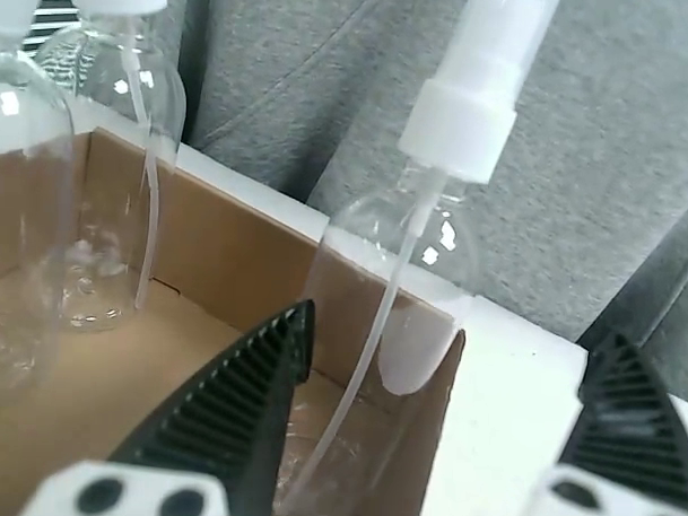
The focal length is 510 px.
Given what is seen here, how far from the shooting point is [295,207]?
0.31 m

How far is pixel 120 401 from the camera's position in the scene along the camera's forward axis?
162 mm

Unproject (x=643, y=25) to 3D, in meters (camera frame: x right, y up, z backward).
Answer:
(0.135, 0.105, -0.228)

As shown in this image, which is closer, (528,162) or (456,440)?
(456,440)

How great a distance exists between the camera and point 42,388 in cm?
15.6

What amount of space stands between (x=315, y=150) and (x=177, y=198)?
143mm

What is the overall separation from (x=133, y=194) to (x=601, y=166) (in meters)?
0.21

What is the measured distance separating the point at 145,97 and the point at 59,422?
3.80 inches

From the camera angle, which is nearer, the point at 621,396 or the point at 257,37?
the point at 621,396

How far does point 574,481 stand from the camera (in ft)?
0.25

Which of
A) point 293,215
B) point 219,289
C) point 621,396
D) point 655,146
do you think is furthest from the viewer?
point 293,215

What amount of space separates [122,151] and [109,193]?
1.7cm

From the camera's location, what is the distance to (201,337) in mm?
194

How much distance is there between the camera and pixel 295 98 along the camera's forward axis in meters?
0.31

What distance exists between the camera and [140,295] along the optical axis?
0.627ft

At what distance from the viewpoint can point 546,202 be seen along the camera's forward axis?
0.27 m

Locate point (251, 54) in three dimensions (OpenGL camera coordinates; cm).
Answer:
(-5.5, 12.2, -30.8)

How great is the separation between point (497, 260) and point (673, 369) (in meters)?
0.12

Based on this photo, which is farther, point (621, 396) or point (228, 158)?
point (228, 158)

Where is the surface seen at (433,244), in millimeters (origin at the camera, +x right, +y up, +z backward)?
(19, 3, -109)

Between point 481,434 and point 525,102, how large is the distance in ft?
0.52

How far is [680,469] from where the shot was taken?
0.261 ft

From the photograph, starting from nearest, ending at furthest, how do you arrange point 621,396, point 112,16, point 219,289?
point 621,396
point 112,16
point 219,289
